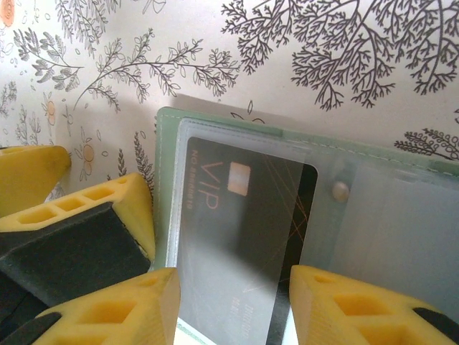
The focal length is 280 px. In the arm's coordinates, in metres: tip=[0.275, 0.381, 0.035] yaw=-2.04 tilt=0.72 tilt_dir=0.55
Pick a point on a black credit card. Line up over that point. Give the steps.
Black credit card: at (247, 199)
Going straight down, the gripper lands at: (255, 266)
Gap right in the image ≈ -0.001 m
Gap up in the image ≈ 0.025 m
Image right, in the arm's axes = (cos(yaw), sin(yaw)) = (cos(-2.04), sin(-2.04)) = (-0.452, -0.892)
Image up, in the arm's axes = (-sin(yaw), cos(yaw)) = (0.892, -0.452)
Move = gap right × image right + gap up × image up = -0.001 × (-0.452, -0.892) + 0.025 × (0.892, -0.452) = (0.023, -0.010) m
New position = tip + move = (0.275, 0.381) + (0.023, -0.010) = (0.298, 0.371) m
Distance to move = √(0.023² + (-0.010)²) = 0.025 m
Lined up before moving (within 0.02 m)? 0.025 ≥ 0.02, so no
